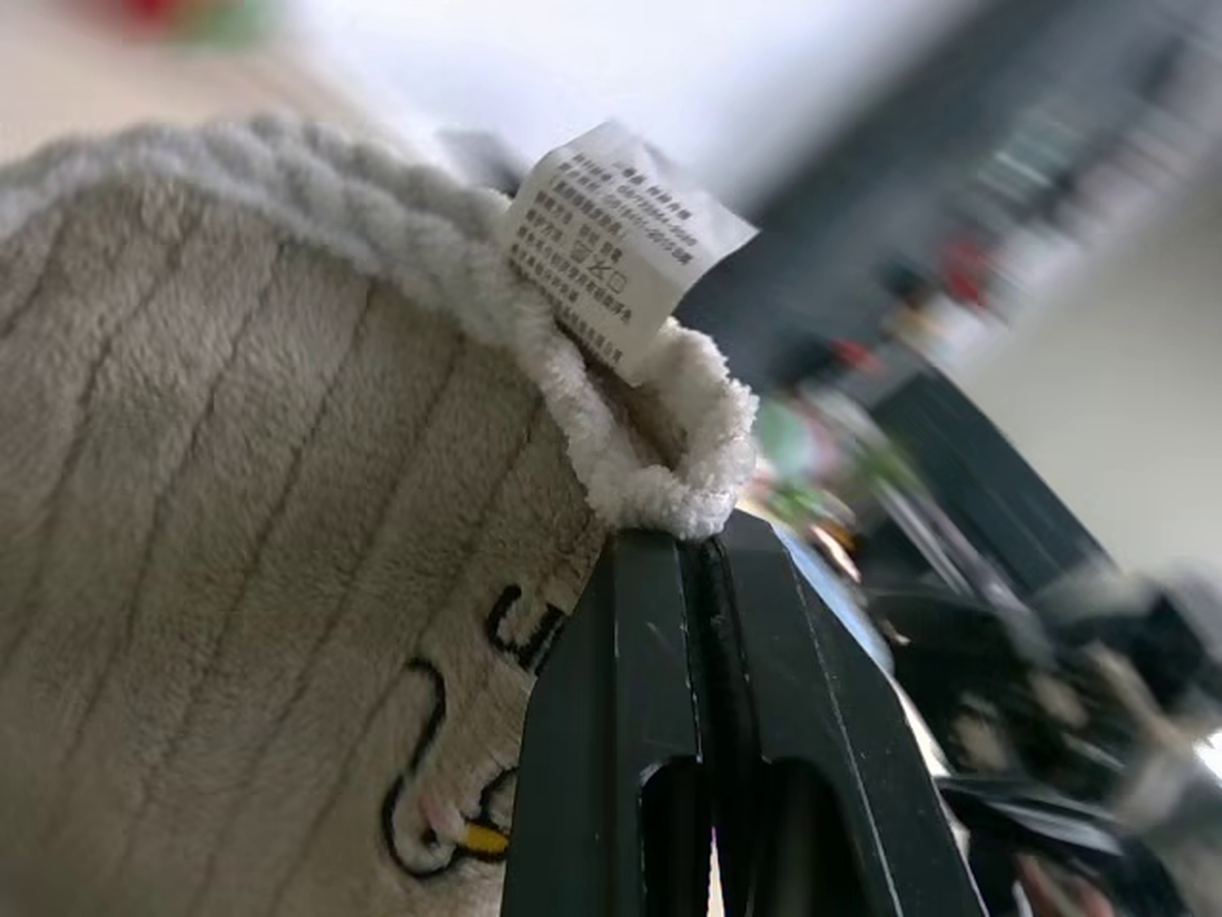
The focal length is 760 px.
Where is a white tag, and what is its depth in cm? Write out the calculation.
Position in the image: (621, 237)
Endpoints: (527, 176), (680, 297)
Size in the image = √((680 - 527)² + (297 - 176)²) = 195 px
Real size ≈ 2.4 cm
Depth = focal length · real size / size in the image = 760 · 2.4 / 195 = 9.4 cm
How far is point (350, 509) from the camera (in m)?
0.102
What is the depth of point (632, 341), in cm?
8.8
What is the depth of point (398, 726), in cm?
10.6
